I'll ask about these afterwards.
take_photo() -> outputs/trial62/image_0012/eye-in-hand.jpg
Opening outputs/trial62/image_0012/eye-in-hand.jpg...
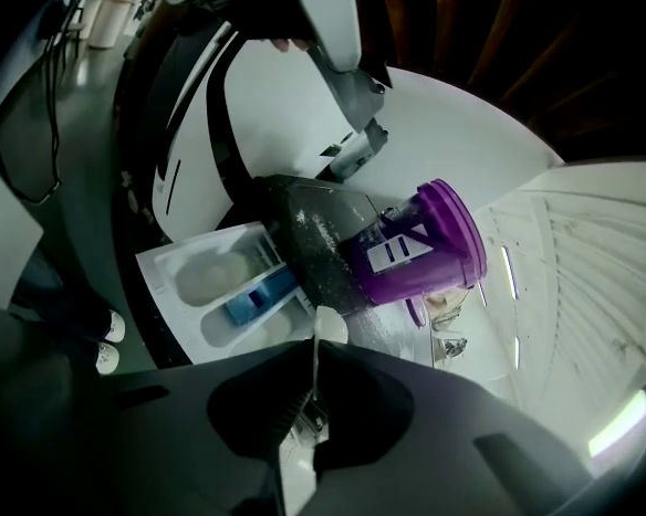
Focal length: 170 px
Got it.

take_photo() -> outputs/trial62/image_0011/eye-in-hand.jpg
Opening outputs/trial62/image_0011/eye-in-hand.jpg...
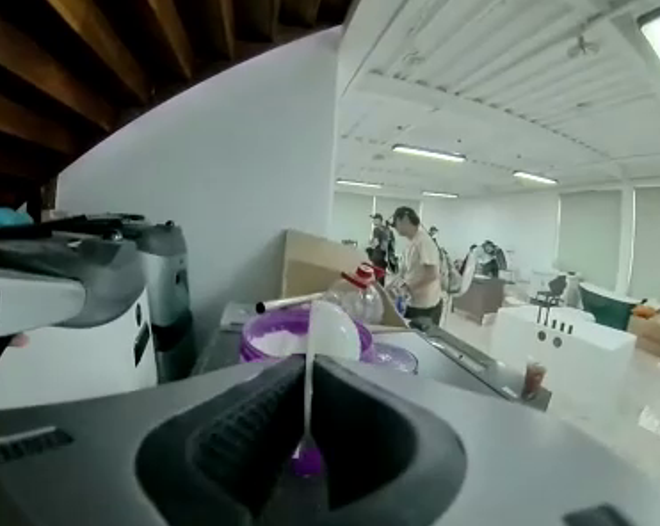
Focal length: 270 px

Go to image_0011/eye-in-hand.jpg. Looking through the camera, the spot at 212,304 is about 153.9 centimetres away.
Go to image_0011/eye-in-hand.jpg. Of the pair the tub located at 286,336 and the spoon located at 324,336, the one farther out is the tub.
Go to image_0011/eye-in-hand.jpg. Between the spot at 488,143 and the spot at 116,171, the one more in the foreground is the spot at 116,171.
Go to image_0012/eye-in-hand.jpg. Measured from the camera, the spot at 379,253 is 21.9 centimetres away.
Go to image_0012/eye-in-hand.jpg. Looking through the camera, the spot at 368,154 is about 97.4 centimetres away.
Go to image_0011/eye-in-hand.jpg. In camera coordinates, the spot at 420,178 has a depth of 487.7 centimetres.
